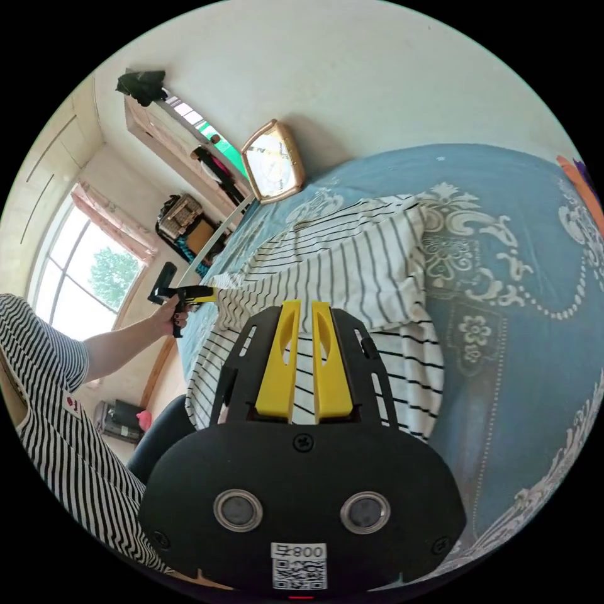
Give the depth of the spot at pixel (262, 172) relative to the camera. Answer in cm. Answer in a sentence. I'd say 83.9 centimetres.
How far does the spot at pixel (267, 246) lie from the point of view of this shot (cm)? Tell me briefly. Somewhere near 58.8 centimetres.
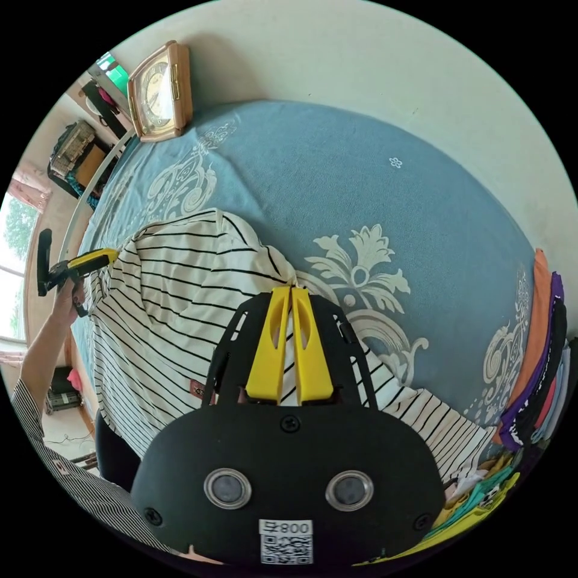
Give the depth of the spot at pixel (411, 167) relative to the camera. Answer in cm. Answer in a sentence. I'd say 20.3 centimetres.
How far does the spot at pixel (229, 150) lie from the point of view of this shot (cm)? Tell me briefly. Somewhere near 26.9 centimetres.
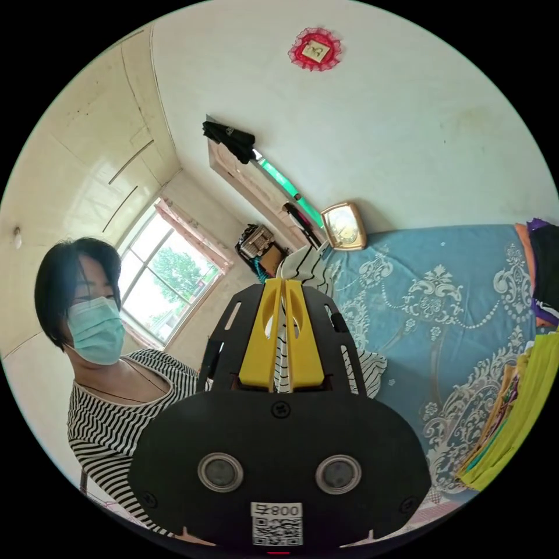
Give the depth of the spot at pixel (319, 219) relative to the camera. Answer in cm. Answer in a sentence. I'd say 156.7 centimetres.
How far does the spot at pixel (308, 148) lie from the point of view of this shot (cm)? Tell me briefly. Somewhere near 91.7 centimetres.
